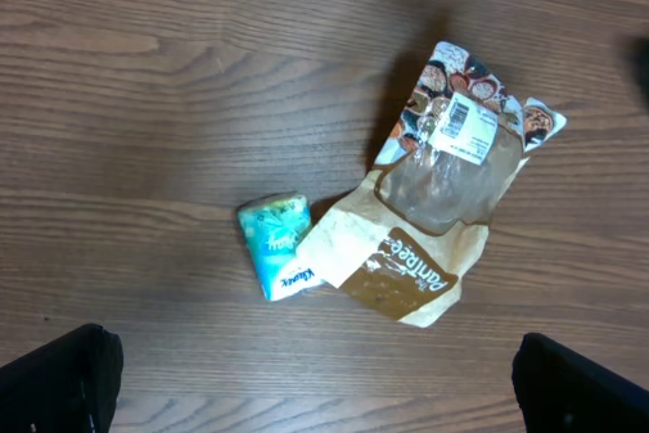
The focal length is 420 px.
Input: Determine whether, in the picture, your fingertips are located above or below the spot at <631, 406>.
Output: Above
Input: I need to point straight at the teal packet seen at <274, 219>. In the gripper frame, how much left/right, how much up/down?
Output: Left by 3.0 centimeters, down by 7.4 centimeters
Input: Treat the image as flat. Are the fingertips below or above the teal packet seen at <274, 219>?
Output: Below
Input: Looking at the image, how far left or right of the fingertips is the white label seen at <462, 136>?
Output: Right by 10.4 centimeters
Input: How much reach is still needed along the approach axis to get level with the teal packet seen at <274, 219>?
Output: About 20.2 centimeters
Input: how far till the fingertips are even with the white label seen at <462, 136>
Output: About 21.6 centimeters
